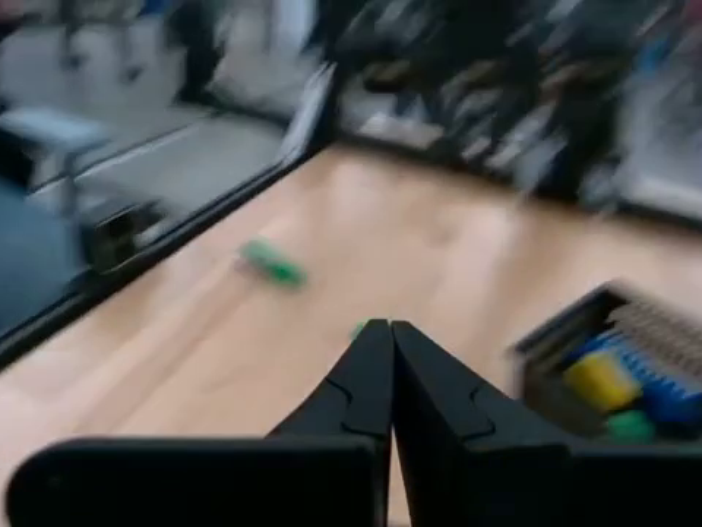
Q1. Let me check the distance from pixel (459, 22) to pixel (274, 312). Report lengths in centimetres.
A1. 24.9cm

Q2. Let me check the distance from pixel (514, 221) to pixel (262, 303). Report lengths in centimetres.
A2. 34.9cm

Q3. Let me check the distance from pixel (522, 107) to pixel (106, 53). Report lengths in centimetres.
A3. 392.8cm

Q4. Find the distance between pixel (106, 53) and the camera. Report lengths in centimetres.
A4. 344.4cm

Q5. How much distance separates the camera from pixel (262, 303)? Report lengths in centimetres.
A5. 38.6cm

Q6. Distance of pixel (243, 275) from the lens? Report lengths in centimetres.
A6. 41.6cm

